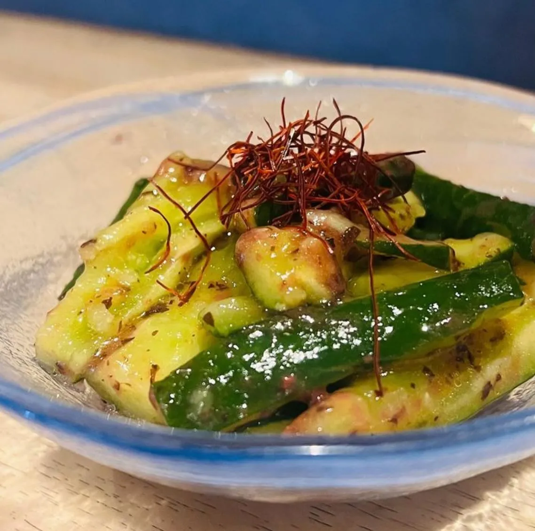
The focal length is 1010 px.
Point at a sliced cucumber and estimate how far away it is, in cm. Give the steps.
Position in the image: (329, 347)
Endpoints: (160, 406), (516, 280)
Size in the image = √((516 - 160)² + (406 - 280)²) = 378 px
True size ≈ 6.5 cm
Distance from the camera = focal length × true size / size in the image = 1010 × 6.5 / 378 = 17.4 cm
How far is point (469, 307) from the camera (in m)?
0.177
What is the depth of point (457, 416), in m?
0.179
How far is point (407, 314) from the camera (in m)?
0.177
